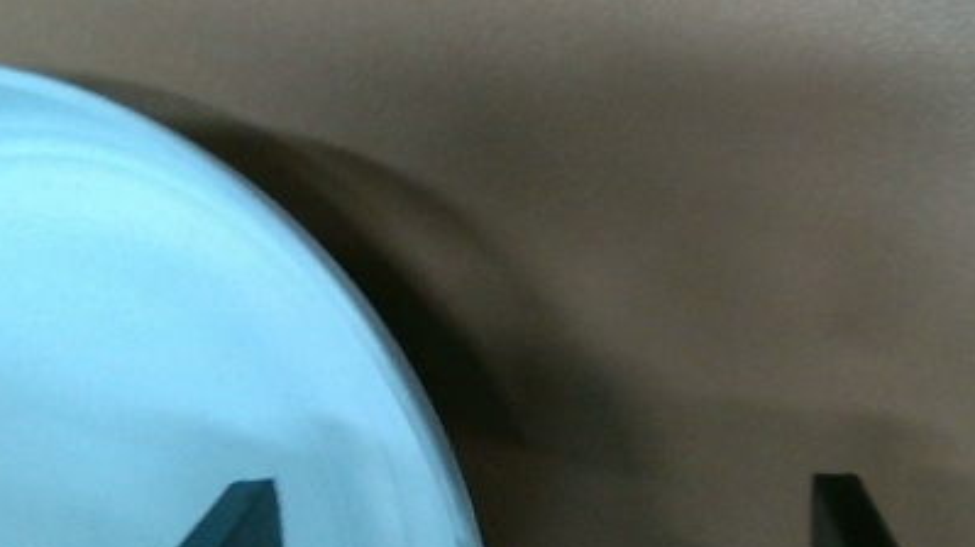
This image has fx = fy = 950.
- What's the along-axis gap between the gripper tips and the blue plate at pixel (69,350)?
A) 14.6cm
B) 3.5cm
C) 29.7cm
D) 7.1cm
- B)
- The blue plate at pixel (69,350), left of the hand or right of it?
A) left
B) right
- A)
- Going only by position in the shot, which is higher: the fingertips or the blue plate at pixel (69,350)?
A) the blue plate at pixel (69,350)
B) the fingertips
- A)
